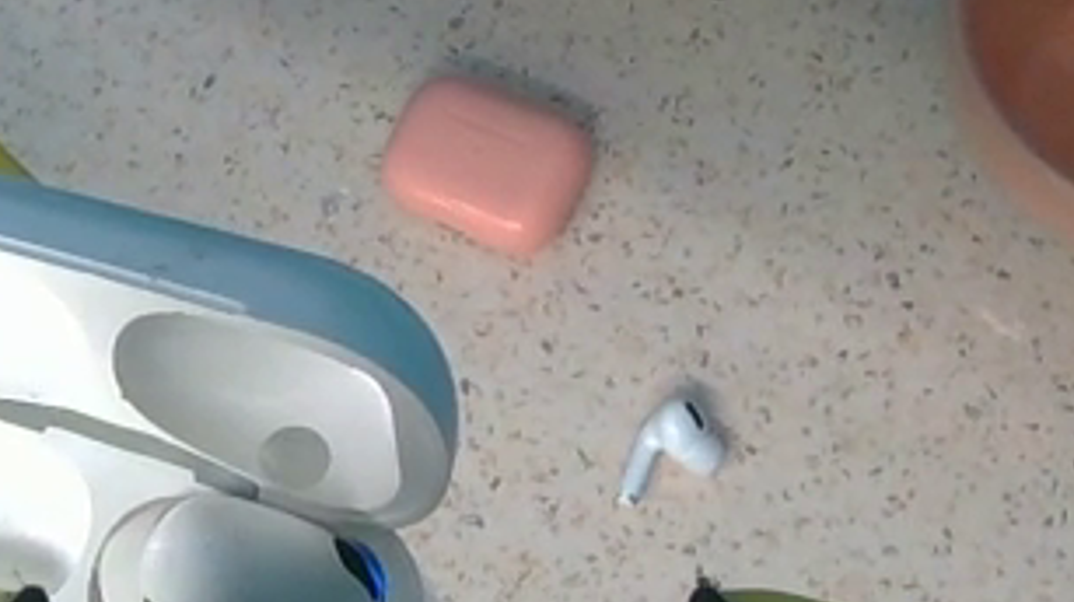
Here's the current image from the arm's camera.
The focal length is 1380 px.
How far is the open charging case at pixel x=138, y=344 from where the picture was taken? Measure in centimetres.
11.1
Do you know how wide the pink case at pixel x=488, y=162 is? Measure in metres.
0.058
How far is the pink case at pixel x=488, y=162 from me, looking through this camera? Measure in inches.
15.9
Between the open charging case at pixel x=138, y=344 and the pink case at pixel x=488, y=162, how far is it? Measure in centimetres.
29.9
